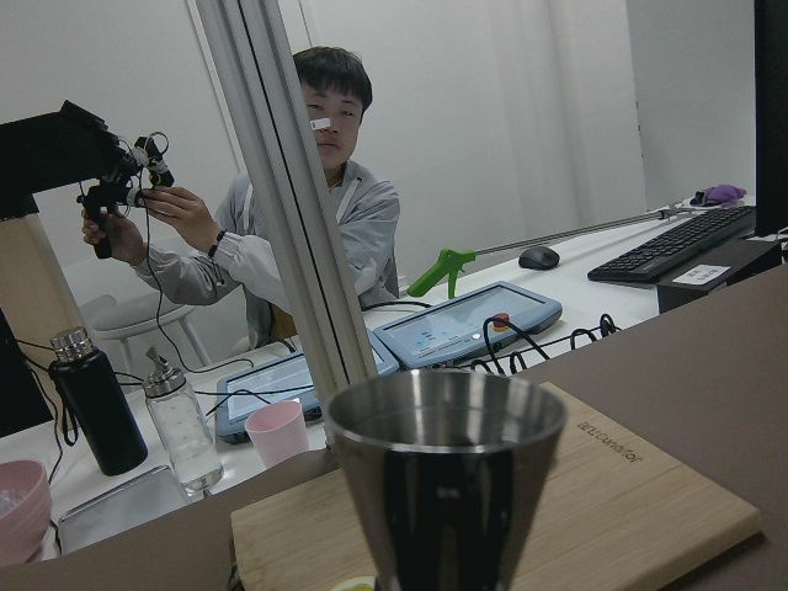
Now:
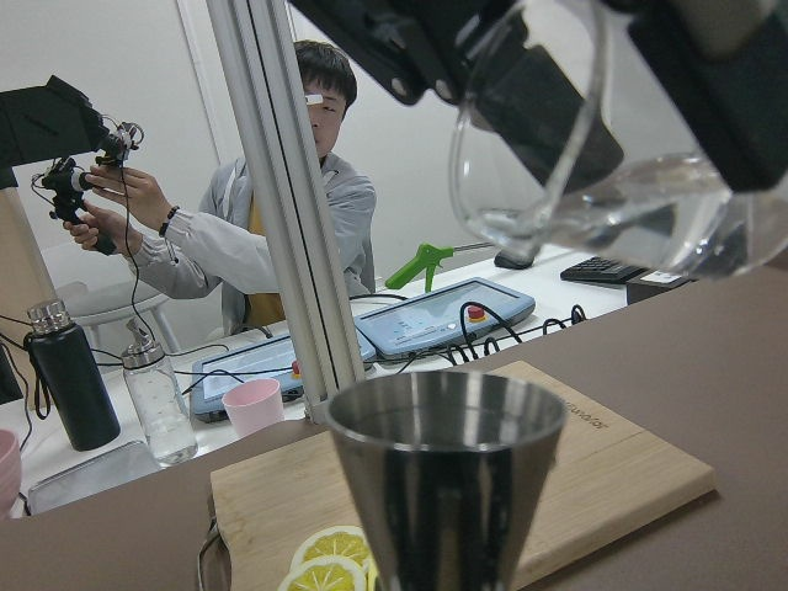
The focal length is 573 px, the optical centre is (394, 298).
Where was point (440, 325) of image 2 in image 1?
[464, 335]
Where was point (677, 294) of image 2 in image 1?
[714, 300]
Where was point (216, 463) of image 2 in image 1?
[236, 502]
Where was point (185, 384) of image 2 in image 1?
[209, 405]
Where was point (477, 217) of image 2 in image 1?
moved
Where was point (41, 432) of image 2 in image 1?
[71, 456]
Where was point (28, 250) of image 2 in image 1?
[52, 275]
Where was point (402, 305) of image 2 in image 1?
[425, 314]
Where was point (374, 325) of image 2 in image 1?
[397, 336]
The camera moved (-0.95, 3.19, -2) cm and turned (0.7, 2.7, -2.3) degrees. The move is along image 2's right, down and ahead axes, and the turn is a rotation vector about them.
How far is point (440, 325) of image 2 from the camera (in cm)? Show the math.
In image 1: (464, 335)
Lens distortion: small
Without the rotation = (464, 335) rotated by (-0.7, -2.7, 2.3) degrees = (435, 344)
Disparity in y = 344 - 325 = 19 px
Pixels from centre = 344 - 298 = 46 px
Depth = (focal length × move down - pixels from centre × move ahead) / disparity = (573 × 3.19 - 46 × (-2)) / 19 = (1827.87 - (-92)) / 19 = 1919.87 / 19 = 101.0 cm
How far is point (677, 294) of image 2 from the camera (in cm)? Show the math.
In image 1: (714, 300)
Lens distortion: small
Without the rotation = (714, 300) rotated by (-0.7, -2.7, 2.3) degrees = (679, 319)
Disparity in y = 319 - 294 = 25 px
Pixels from centre = 319 - 298 = 21 px
Depth = (focal length × move down - pixels from centre × move ahead) / disparity = (573 × 3.19 - 21 × (-2)) / 25 = (1827.87 - (-42)) / 25 = 1869.87 / 25 = 74.8 cm
